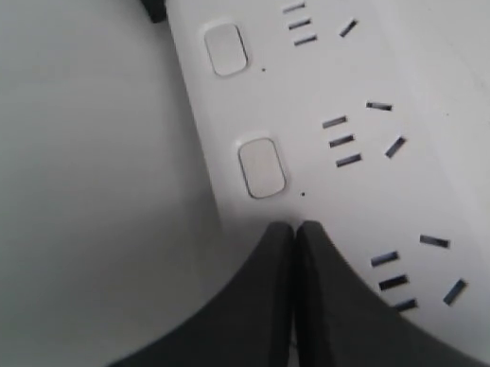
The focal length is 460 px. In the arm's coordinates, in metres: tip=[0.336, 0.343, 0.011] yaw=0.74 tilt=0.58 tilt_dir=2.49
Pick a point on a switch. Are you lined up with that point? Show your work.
Switch: at (223, 39)
Going straight down, the gripper lands at: (300, 278)
Gap right in the image ≈ -0.023 m
Gap up in the image ≈ 0.073 m
Image right, in the arm's axes = (cos(yaw), sin(yaw)) = (cos(0.74), sin(0.74)) = (0.738, 0.674)
Image up, in the arm's axes = (-sin(yaw), cos(yaw)) = (-0.674, 0.738)
Move = gap right × image right + gap up × image up = -0.023 × (0.738, 0.674) + 0.073 × (-0.674, 0.738) = (-0.066, 0.038) m
Goal = tip + move = (0.336, 0.343) + (-0.066, 0.038) = (0.270, 0.381) m
Distance to move = √((-0.066)² + 0.038²) = 0.076 m
Lined up (within 0.02 m)? 0.076 ≥ 0.02, so no
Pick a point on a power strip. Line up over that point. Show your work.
Power strip: at (313, 133)
Going straight down, the gripper lands at: (300, 278)
Gap right in the image ≈ 0.005 m
Gap up in the image ≈ 0.041 m
Image right, in the arm's axes = (cos(yaw), sin(yaw)) = (cos(0.74), sin(0.74)) = (0.738, 0.674)
Image up, in the arm's axes = (-sin(yaw), cos(yaw)) = (-0.674, 0.738)
Move = gap right × image right + gap up × image up = 0.005 × (0.738, 0.674) + 0.041 × (-0.674, 0.738) = (-0.024, 0.034) m
Goal = tip + move = (0.336, 0.343) + (-0.024, 0.034) = (0.312, 0.377) m
Distance to move = √((-0.024)² + 0.034²) = 0.042 m
Lined up already (within 0.02 m)? 0.042 ≥ 0.02, so no
